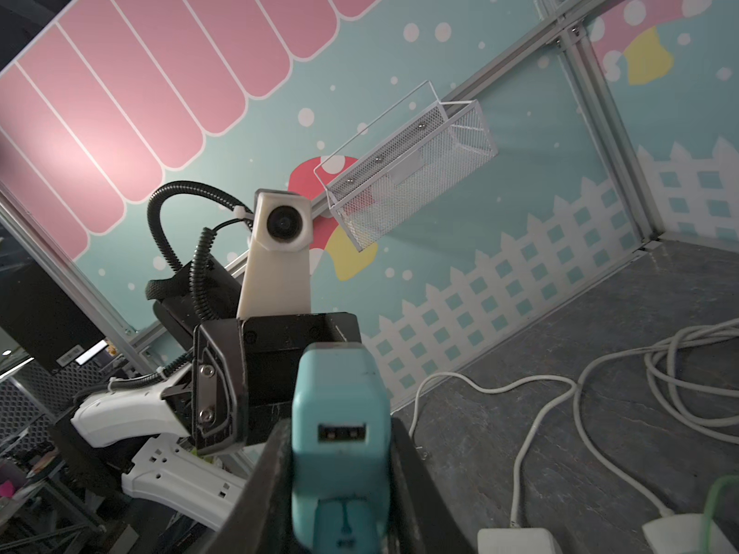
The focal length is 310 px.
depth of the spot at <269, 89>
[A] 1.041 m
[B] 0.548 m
B
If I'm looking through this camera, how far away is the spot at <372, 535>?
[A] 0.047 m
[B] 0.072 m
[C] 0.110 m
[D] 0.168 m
B
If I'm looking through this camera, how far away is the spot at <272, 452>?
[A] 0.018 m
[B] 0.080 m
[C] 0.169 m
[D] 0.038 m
B
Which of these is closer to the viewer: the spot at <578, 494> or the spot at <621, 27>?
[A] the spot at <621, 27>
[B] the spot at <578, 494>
B
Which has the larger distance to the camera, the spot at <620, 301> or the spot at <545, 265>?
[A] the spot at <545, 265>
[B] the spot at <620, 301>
A
